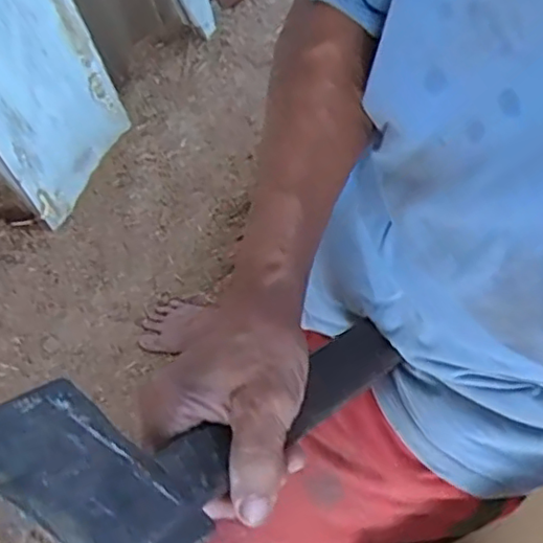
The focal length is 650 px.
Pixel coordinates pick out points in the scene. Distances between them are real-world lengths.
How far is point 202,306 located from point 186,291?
0.045 metres

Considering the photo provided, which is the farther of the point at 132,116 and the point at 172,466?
the point at 132,116

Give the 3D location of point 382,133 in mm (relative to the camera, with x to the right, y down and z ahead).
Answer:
(66, -83, 398)

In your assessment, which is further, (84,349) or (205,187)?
(205,187)

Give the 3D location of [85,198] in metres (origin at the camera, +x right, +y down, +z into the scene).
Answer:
(-0.374, -0.146, 1.295)

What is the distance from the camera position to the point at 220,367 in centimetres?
32.6

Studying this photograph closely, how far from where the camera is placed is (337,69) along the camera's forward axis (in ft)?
1.254

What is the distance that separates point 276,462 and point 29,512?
118 mm

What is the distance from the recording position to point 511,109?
0.290 meters

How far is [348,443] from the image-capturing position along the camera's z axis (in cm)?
49.9

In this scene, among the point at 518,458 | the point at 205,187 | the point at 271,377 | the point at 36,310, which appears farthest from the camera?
the point at 205,187

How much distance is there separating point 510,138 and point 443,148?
49 mm

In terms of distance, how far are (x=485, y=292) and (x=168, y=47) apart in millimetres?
1252

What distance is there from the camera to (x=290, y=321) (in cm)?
34.6

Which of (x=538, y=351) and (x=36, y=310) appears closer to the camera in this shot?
(x=538, y=351)

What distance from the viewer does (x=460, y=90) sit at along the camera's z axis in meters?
0.310

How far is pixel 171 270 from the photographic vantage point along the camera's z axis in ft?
4.381

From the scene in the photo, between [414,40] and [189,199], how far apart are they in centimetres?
108.2

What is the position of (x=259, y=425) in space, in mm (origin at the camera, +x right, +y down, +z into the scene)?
(-6, 75, 313)

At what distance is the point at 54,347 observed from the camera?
1.221m

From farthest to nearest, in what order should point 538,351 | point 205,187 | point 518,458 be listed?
point 205,187
point 518,458
point 538,351

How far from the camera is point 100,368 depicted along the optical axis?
1.234m

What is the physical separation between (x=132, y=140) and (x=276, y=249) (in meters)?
1.080
